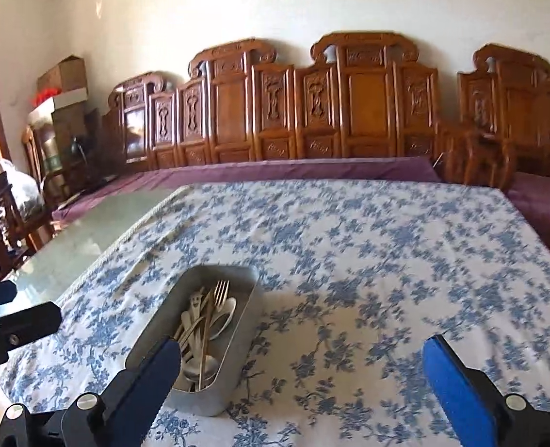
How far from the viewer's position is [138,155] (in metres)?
1.80

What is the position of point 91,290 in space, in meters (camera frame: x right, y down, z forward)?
(-0.379, 0.125, 0.519)

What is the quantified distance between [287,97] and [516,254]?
1.27 m

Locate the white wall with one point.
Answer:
[546,2]

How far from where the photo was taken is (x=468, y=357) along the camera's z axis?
0.28 meters

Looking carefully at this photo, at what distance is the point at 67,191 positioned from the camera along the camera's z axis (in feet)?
5.24

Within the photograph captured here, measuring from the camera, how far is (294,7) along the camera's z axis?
1.26 metres

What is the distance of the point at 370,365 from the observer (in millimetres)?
304

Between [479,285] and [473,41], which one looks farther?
[473,41]

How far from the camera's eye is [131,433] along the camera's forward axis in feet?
0.22

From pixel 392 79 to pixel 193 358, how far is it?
1403mm

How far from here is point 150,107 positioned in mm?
1689

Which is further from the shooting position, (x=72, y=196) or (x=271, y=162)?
(x=72, y=196)

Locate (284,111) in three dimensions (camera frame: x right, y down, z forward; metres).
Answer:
(0.039, -0.568, 1.445)

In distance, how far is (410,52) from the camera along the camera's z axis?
115.4 centimetres

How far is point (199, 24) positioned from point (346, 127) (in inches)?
41.73

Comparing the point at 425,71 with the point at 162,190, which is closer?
the point at 162,190

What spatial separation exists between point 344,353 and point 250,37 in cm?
160.1
